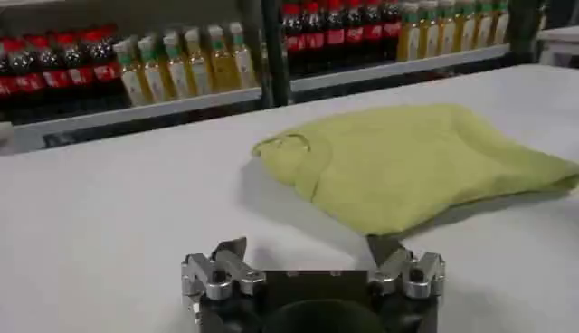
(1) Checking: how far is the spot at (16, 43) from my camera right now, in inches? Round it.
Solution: 35 inches.
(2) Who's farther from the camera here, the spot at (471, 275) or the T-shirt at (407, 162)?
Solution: The T-shirt at (407, 162).
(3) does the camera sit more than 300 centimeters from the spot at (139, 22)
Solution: No.
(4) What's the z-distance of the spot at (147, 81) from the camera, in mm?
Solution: 966 millimeters.
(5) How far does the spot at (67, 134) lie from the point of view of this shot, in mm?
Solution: 1202 millimeters.
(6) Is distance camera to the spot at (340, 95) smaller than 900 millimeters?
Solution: No.
